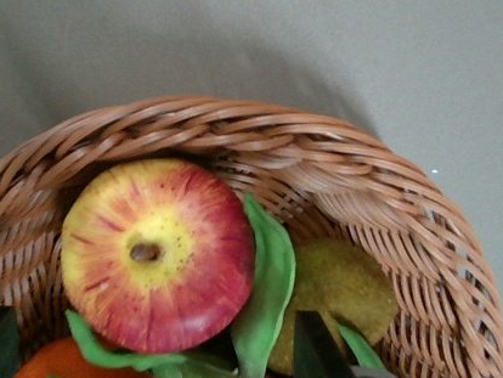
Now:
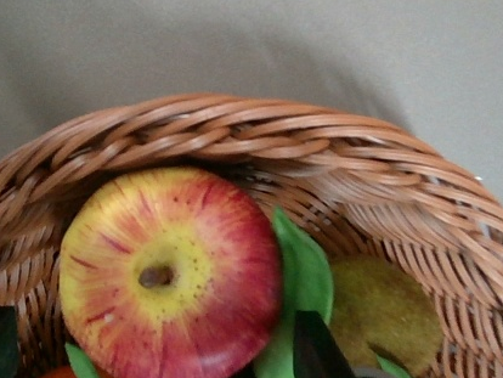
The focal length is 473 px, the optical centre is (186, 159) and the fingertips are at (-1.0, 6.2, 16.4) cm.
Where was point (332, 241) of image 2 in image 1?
[303, 226]
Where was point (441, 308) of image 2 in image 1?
[397, 284]
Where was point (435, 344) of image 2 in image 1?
[389, 315]
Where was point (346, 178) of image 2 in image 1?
[311, 169]
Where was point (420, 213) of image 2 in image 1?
[375, 200]
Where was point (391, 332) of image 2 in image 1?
[350, 303]
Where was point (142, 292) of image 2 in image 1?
[132, 265]
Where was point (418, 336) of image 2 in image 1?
[374, 307]
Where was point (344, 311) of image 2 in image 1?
[310, 286]
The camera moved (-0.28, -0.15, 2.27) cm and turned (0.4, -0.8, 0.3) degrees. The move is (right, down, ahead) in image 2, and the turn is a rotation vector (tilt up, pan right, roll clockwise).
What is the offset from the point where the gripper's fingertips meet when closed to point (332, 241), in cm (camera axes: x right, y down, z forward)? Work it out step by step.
Match in image 1: (303, 226)
Lens distortion: small
Without the rotation = (303, 226) rotated by (-0.4, 0.8, -0.3) degrees = (311, 229)
Parallax in x = 311 − 332 = -21 px
Pixels from centre = 311 − 186 = 125 px
Depth = (focal length × move right − pixels from centre × move ahead) / parallax = (473 × (-0.28) − 125 × 2.27) / (-21) = (-132.44 − 283.75) / (-21) = -416.19 / (-21) = 19.8 cm
Right of the camera = (x − centre x) × depth / focal length = (332 − 186) × 19.8 / 473 = 6.1 cm
Down from the camera = (y − centre y) × depth / focal length = (241 − 159) × 19.8 / 473 = 3.4 cm
Offset = (right, down, depth) − fingertips = (6.1, 3.4, 19.8) − (-1.0, 6.2, 16.4) = (7.1, -2.8, 3.4) cm
Between the fingers? no
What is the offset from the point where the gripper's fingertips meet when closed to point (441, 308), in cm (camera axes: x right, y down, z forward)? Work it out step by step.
Match in image 1: (397, 284)
Lens distortion: small
Without the rotation = (397, 284) rotated by (-0.4, 0.8, -0.3) degrees = (406, 287)
Parallax in x = 406 − 441 = -35 px
Pixels from centre = 406 − 186 = 220 px
Depth = (focal length × move right − pixels from centre × move ahead) / parallax = (473 × (-0.28) − 220 × 2.27) / (-35) = (-132.44 − 499.4) / (-35) = -631.84 / (-35) = 18.1 cm
Right of the camera = (x − centre x) × depth / focal length = (441 − 186) × 18.1 / 473 = 9.8 cm
Down from the camera = (y − centre y) × depth / focal length = (308 − 159) × 18.1 / 473 = 5.7 cm
Offset = (right, down, depth) − fingertips = (9.8, 5.7, 18.1) − (-1.0, 6.2, 16.4) = (10.8, -0.5, 1.7) cm
Between the fingers? no
